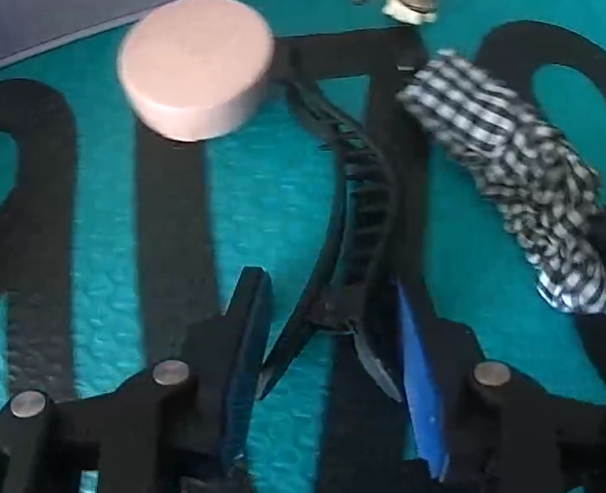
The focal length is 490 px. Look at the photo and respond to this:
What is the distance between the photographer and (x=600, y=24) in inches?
7.25

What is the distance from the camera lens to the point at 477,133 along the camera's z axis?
0.449 feet

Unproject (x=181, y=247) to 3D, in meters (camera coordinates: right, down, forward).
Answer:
(-0.036, 0.001, 0.142)

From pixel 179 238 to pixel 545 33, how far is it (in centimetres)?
17.4

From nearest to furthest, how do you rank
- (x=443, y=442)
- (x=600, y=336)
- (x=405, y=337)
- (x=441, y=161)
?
(x=443, y=442) → (x=405, y=337) → (x=600, y=336) → (x=441, y=161)

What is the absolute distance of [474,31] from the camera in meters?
0.18

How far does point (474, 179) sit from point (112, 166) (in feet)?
0.39

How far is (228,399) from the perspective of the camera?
82mm

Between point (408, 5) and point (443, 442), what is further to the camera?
point (408, 5)

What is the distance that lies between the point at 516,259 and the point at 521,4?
128 mm

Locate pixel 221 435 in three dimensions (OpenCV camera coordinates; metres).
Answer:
(-0.013, 0.032, 0.075)

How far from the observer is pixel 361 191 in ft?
0.46

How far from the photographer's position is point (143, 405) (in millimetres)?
76

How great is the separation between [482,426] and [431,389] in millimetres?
12

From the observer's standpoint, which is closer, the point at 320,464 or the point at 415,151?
the point at 320,464

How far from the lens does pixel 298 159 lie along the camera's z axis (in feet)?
0.50

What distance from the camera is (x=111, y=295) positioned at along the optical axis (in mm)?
135

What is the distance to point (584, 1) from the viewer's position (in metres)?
0.19

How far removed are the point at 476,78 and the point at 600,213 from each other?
0.06 meters

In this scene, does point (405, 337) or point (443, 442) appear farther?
point (405, 337)

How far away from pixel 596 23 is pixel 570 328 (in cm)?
15.5

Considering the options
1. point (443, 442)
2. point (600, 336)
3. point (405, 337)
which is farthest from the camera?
point (600, 336)

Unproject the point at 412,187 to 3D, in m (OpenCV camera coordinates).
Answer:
(0.035, -0.018, 0.151)
